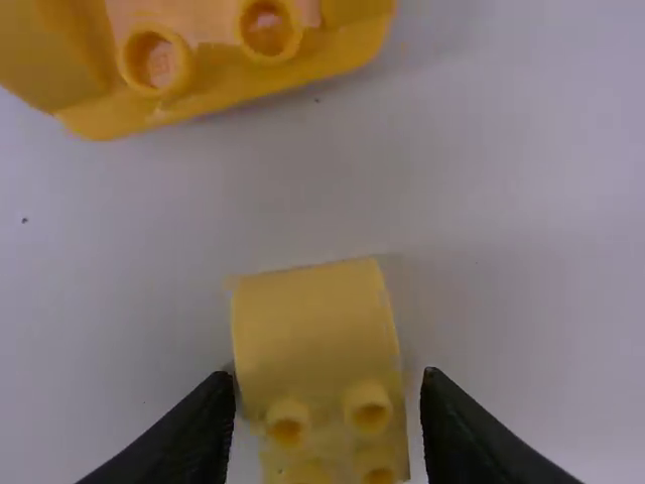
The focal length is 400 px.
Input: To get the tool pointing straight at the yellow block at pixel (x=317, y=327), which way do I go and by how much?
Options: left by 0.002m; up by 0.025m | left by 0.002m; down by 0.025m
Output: left by 0.002m; up by 0.025m
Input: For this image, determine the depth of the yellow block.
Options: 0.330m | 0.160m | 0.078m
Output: 0.078m
